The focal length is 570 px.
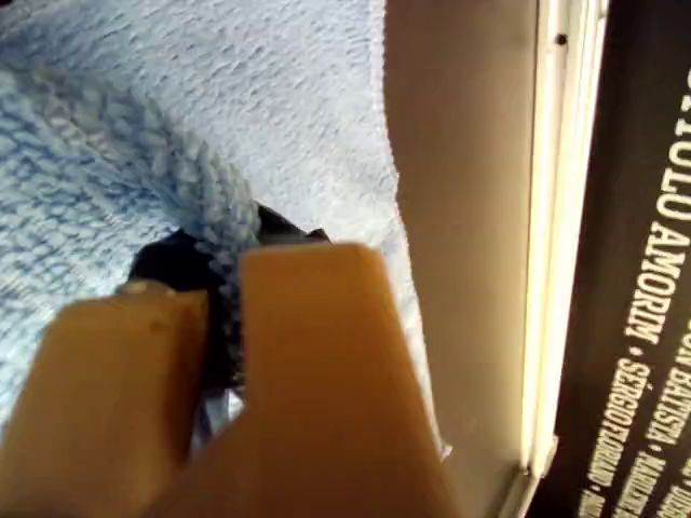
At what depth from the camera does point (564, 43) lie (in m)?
0.257

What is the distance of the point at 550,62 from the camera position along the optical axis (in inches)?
10.27

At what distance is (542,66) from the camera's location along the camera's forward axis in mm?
262
